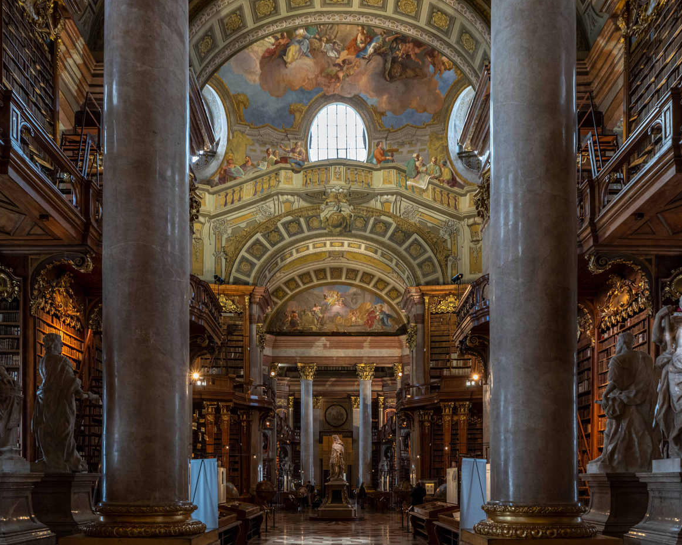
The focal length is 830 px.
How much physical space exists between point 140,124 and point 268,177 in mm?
19966

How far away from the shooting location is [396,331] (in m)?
35.2

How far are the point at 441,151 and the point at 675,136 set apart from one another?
56.4 feet

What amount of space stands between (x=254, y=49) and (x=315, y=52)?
1794mm

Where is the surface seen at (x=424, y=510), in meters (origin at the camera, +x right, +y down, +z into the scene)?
(1.47, 4.21, 14.71)

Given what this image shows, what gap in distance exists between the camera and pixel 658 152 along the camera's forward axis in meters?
8.24

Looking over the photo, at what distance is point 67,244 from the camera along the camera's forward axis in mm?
11000

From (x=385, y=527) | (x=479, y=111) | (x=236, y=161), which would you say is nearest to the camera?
(x=479, y=111)

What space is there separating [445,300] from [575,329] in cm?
2060

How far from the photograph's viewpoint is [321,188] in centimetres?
2571

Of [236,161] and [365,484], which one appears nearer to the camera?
[236,161]

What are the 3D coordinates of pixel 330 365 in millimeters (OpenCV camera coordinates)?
(-463, 3970, 35738)

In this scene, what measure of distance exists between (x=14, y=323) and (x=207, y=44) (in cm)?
742

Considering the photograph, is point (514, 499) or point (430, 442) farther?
point (430, 442)

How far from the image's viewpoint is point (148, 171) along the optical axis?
5726 millimetres

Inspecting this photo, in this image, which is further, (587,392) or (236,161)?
(236,161)

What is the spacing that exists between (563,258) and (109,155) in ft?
10.4

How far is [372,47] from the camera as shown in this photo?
2385cm

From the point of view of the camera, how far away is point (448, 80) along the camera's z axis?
78.9ft

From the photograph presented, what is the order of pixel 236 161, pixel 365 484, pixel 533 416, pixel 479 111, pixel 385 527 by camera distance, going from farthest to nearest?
pixel 365 484 > pixel 236 161 > pixel 385 527 > pixel 479 111 > pixel 533 416

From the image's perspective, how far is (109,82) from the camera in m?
5.91

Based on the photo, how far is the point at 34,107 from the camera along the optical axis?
11736mm

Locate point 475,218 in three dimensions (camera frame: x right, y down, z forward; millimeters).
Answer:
(3980, -1586, 24740)
